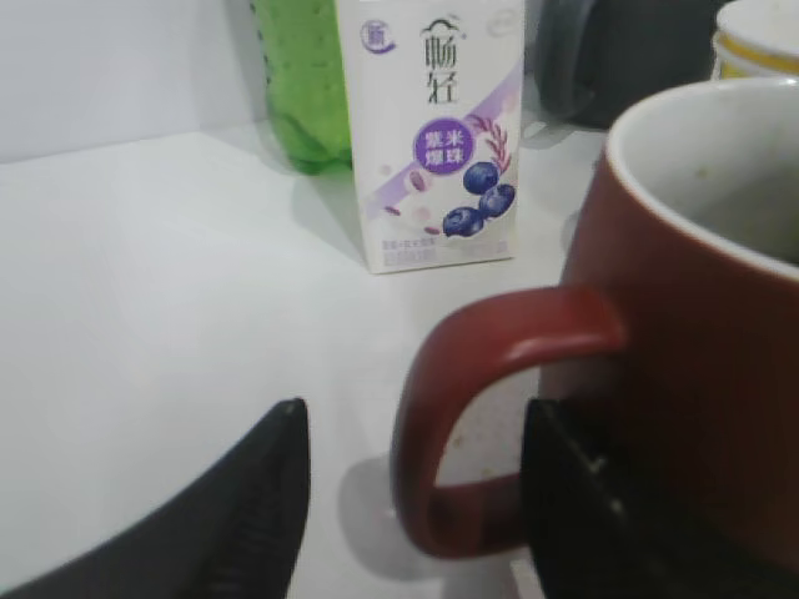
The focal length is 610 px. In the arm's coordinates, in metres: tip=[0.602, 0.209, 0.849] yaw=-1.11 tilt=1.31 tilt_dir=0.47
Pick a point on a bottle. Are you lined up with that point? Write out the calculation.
Bottle: pixel (297, 30)
Spot straight below the gripper: (413, 460)
Offset right in the picture ≈ -0.046 m
Offset up in the picture ≈ 0.189 m
Picture right, in the arm's axes = (cos(yaw), sin(yaw)) = (cos(-1.11), sin(-1.11)) = (0.445, -0.896)
Picture up, in the arm's axes = (-sin(yaw), cos(yaw)) = (0.896, 0.445)
Move = offset right × picture right + offset up × picture up = -0.046 × (0.445, -0.896) + 0.189 × (0.896, 0.445) = (0.149, 0.125) m
Goal = tip + move = (0.602, 0.209) + (0.149, 0.125) = (0.751, 0.334) m
Distance to move = √(0.149² + 0.125²) = 0.194 m
Lined up (within 0.02 m)? 0.194 ≥ 0.02, so no
